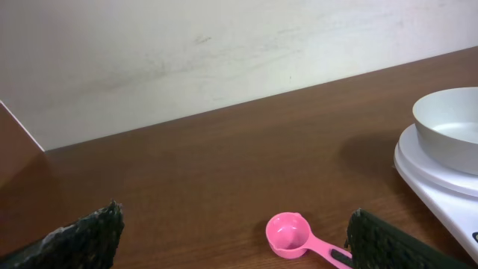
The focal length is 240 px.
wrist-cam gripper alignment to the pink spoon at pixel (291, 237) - Right 2.2 inches; down 5.6 inches
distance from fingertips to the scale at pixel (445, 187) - 10.1 inches
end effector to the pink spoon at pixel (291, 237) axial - 4.5 inches
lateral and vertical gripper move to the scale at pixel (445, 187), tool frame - Right 8.2 inches; down 3.2 inches
